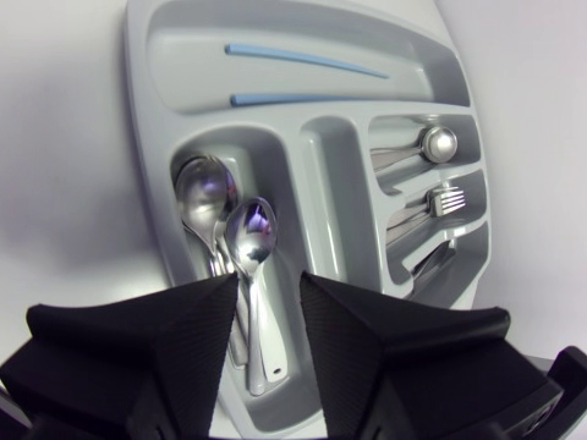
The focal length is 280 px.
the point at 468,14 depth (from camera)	364 mm.
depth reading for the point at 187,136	112 mm.
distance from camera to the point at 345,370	61 mm.
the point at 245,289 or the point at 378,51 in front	The point at 245,289.
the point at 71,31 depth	94 mm.
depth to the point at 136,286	129 mm.
